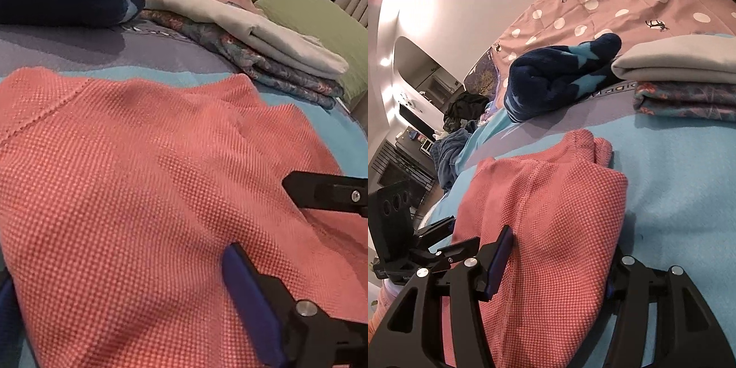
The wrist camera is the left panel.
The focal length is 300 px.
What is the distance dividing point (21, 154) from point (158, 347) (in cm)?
7.4

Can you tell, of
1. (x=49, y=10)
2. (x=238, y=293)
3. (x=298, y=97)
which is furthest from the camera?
(x=298, y=97)

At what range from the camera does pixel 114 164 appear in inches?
3.75

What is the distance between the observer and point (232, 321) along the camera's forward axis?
9.7 cm

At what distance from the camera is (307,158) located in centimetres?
18.9

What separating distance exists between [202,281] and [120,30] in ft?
0.720

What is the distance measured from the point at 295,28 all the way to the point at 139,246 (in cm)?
110.8

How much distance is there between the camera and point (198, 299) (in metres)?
0.098

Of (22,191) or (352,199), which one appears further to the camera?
(352,199)

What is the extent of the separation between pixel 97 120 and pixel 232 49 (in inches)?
7.88

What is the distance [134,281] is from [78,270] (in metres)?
0.016

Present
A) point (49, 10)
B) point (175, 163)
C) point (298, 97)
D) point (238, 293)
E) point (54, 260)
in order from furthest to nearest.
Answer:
point (298, 97), point (49, 10), point (175, 163), point (238, 293), point (54, 260)

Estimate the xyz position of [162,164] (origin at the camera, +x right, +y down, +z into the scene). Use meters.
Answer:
(-0.008, -0.008, 0.117)

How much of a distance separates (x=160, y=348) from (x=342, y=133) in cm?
34.0

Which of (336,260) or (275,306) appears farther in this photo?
(336,260)

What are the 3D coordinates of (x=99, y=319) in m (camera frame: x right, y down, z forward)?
(-0.022, 0.038, 0.075)

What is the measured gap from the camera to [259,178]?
0.144 metres

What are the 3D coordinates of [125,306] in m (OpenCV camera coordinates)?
(-0.015, 0.035, 0.080)

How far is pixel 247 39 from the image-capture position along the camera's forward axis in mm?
243

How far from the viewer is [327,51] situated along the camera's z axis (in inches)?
14.20

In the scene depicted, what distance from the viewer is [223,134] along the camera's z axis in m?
0.151

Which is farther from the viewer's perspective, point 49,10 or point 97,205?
point 49,10

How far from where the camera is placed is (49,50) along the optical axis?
175mm
